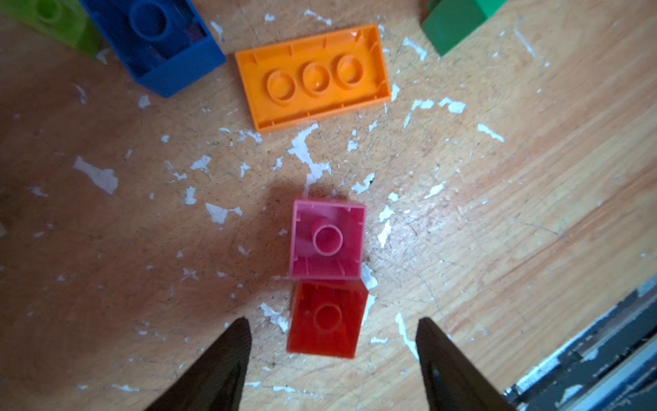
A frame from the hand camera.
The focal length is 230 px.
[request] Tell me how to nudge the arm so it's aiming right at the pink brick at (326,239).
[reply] left by 0.1 in; up by 1.0 in
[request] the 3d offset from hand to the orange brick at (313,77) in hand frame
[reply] left by 0.3 in; up by 3.4 in; forward by 2.2 in
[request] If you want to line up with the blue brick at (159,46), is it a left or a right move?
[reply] left
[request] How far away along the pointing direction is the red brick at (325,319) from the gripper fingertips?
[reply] around 0.4 in
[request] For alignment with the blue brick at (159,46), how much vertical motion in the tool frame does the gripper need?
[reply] up by 3.8 in
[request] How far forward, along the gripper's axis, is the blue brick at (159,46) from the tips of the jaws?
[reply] around 1.6 in
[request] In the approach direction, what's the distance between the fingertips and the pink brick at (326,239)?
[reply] around 0.9 in
